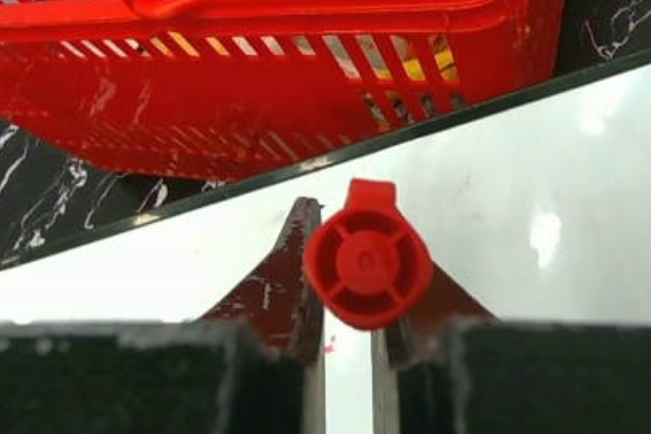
[request] How wide is the red marker, for grasping purposes (mm)? Reply in plain English.
[reply] To fit around the red marker, the fingers should spread 14 mm.
